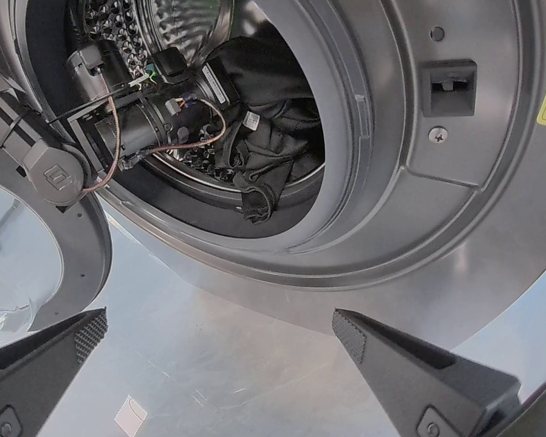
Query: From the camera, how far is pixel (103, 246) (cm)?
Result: 33.0
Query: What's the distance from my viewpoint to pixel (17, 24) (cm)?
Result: 8.2
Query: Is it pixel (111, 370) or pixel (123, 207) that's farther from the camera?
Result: pixel (111, 370)
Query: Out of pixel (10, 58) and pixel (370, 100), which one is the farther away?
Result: pixel (10, 58)
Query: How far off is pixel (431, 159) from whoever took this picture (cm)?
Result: 10.6
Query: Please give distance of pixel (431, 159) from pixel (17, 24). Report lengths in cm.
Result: 29.8
